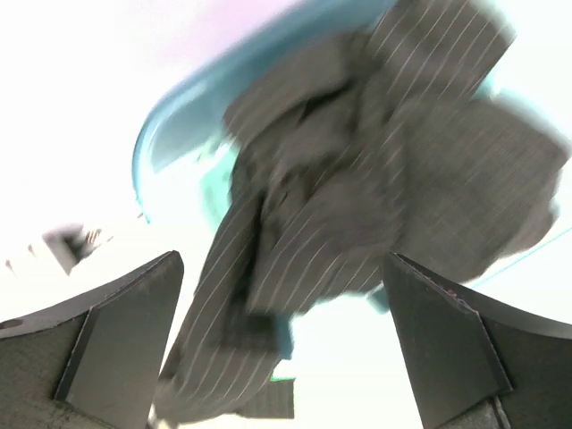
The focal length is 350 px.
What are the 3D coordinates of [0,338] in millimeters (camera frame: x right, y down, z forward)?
(-50, 21, 61)

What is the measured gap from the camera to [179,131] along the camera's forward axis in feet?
0.94

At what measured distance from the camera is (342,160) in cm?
25.2

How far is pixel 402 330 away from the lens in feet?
0.42

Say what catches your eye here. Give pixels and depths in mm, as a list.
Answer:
- shirt (357, 179): 245 mm

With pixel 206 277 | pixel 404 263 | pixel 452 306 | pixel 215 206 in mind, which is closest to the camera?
pixel 452 306

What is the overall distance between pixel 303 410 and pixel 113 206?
29.3 centimetres

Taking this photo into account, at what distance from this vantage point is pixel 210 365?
9.76 inches

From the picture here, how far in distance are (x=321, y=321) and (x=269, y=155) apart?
0.18 metres

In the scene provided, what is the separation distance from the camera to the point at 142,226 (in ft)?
1.18

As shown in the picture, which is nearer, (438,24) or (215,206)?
(438,24)

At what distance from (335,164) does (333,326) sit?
6.94 inches

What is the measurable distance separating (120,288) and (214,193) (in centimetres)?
25.9

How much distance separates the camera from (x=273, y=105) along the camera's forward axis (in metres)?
0.26

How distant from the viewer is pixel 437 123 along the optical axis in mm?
232

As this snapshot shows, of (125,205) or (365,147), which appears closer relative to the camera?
(365,147)

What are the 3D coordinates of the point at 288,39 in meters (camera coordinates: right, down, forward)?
(0.001, -0.143, 0.278)

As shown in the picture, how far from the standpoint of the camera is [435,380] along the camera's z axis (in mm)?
99
